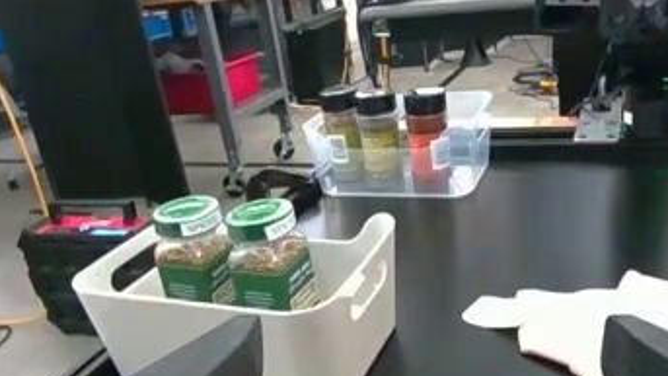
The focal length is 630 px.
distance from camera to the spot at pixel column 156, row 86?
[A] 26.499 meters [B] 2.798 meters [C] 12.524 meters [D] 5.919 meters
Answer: B
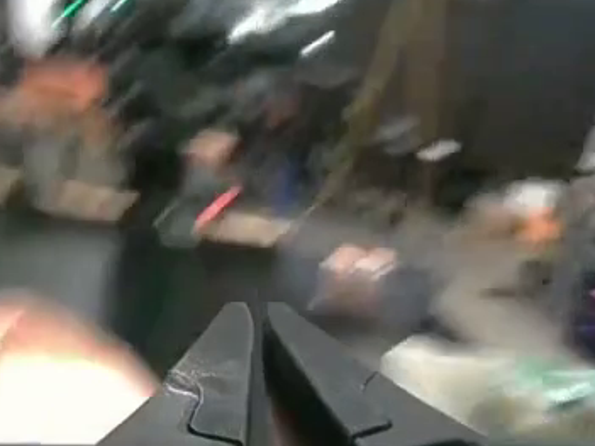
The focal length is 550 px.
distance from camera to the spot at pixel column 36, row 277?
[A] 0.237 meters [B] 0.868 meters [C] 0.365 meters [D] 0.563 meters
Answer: D
